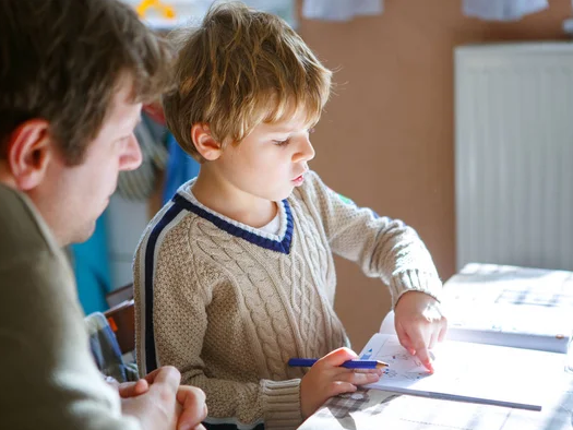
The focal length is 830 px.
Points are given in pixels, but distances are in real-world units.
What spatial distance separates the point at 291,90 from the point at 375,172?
144 centimetres

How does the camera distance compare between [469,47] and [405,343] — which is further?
[469,47]

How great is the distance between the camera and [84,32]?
0.75 m

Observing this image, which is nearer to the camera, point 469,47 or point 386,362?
point 386,362

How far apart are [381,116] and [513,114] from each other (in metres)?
0.45

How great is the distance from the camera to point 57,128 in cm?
76

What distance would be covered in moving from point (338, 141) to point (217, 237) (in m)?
1.44

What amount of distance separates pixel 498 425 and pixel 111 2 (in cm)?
66

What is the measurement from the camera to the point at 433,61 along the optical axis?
8.30 ft

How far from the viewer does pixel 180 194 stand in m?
1.39

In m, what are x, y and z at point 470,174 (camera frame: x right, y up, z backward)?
(0.54, 0.12, -2.44)

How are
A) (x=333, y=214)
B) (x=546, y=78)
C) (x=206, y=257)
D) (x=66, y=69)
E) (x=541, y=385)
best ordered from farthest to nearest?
(x=546, y=78) > (x=333, y=214) > (x=206, y=257) > (x=541, y=385) > (x=66, y=69)

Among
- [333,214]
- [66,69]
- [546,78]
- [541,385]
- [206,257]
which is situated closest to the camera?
[66,69]

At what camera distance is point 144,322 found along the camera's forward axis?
1.30 m

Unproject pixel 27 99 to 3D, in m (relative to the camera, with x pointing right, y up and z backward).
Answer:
(-0.23, 0.10, -0.73)

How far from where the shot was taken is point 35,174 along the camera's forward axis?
77 centimetres

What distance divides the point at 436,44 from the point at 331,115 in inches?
16.2

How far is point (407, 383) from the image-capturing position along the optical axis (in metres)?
1.14

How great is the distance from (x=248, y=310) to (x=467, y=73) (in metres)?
1.30

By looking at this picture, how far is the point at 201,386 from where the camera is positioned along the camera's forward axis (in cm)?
123

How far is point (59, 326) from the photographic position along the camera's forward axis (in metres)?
0.66

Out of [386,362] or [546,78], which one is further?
[546,78]

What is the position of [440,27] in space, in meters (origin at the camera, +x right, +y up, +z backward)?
(0.46, 0.56, -2.49)
